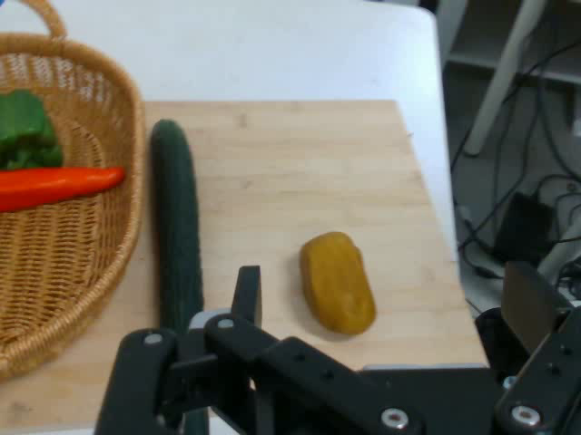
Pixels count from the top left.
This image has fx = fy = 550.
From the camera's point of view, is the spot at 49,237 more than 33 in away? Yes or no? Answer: No
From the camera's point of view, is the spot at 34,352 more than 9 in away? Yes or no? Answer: Yes
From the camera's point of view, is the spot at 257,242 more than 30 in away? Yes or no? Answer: No
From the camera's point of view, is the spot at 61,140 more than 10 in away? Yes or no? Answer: Yes
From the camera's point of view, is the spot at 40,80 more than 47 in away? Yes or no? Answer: No
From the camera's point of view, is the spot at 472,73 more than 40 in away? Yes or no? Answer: Yes
